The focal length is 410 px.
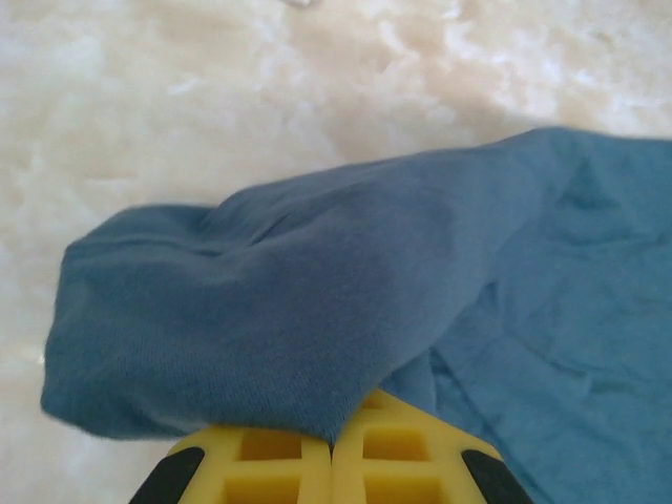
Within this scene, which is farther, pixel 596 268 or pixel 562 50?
pixel 562 50

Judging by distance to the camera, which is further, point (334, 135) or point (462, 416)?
point (334, 135)

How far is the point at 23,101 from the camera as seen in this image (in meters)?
0.185

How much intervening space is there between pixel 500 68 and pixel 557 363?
0.658ft

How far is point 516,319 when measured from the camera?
8.98 inches

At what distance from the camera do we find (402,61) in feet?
0.856

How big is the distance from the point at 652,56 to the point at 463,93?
0.216 meters

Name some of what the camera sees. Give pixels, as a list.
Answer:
- blue cloth [315,305]

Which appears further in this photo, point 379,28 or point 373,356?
point 379,28

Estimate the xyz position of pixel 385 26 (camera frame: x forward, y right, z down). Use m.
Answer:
(0.264, 0.037, -0.148)

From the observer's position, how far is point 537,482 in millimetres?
208

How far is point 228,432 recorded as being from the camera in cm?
7.0

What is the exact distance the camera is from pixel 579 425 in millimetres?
222

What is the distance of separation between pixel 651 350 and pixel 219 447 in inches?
11.34

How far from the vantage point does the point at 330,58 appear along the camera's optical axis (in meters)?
0.244

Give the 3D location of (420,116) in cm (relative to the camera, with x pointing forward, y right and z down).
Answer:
(25.4, 5.6, -8.6)

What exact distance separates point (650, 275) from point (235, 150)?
0.894ft

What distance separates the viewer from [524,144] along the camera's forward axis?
0.228 metres
